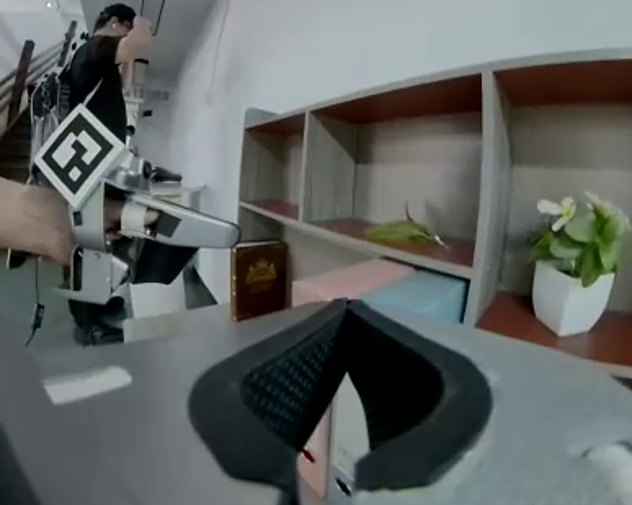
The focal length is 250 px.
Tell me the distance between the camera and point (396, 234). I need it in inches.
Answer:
13.4 inches
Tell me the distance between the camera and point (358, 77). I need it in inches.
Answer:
17.5 inches
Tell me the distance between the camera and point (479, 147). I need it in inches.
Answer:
11.6 inches
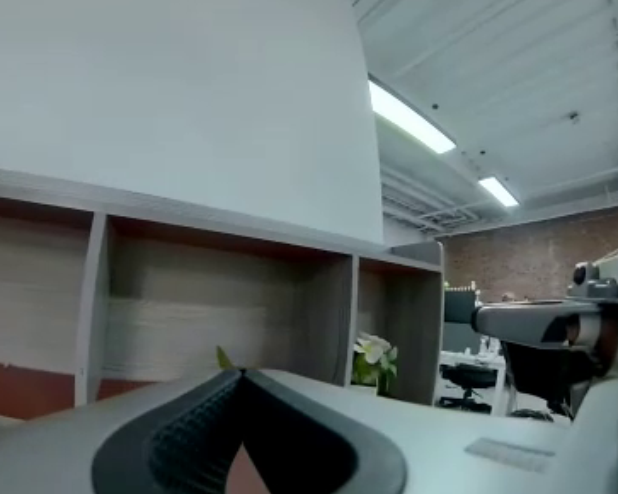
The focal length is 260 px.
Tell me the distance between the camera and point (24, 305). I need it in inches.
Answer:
7.7 inches
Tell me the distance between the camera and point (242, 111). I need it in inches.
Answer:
17.0 inches
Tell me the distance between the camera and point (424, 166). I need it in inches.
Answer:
130.0 inches
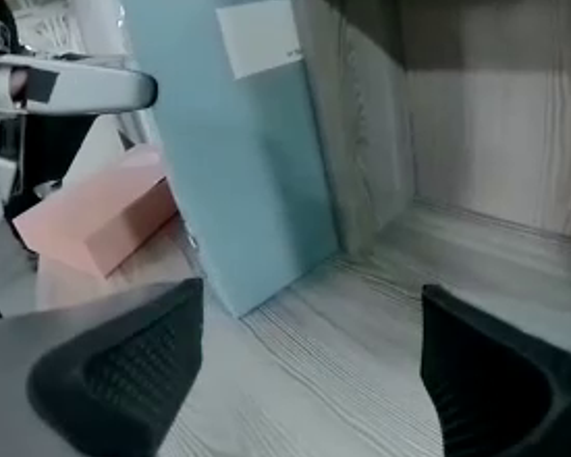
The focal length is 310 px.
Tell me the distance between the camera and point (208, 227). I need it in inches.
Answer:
9.9 inches
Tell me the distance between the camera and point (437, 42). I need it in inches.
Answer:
9.9 inches
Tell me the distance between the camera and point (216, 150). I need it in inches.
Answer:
9.0 inches
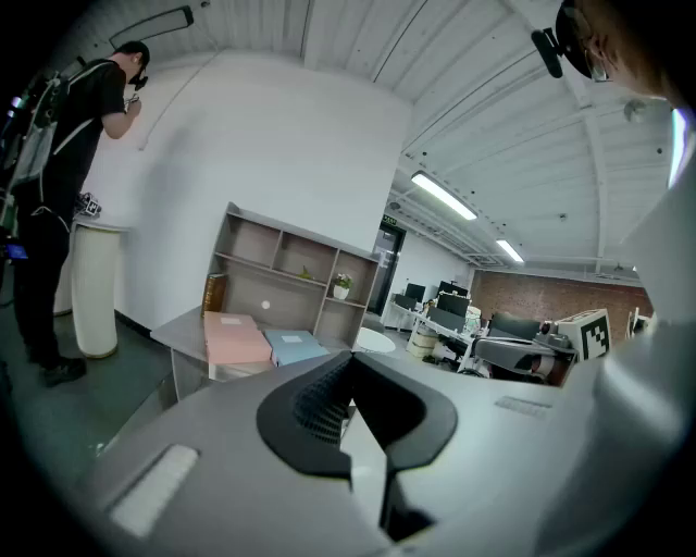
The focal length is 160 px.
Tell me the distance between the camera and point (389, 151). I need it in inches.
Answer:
40.9 inches
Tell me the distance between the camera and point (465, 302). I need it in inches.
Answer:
87.2 inches
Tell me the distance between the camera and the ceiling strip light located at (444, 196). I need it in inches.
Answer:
71.0 inches
